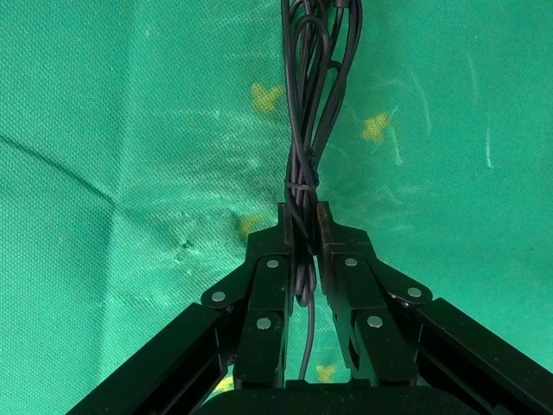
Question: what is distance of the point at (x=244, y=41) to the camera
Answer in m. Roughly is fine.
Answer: 0.17 meters

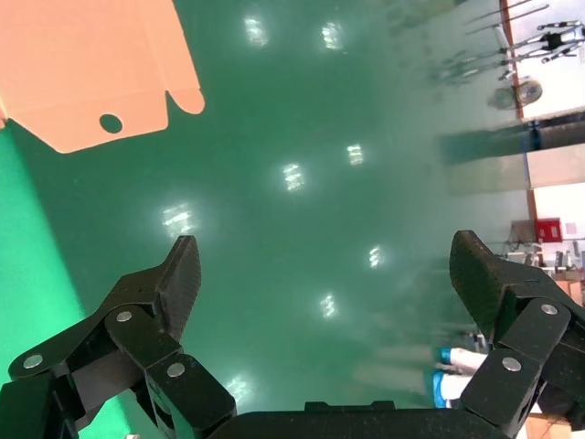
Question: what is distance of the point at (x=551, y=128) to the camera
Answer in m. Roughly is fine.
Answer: 5.34 meters

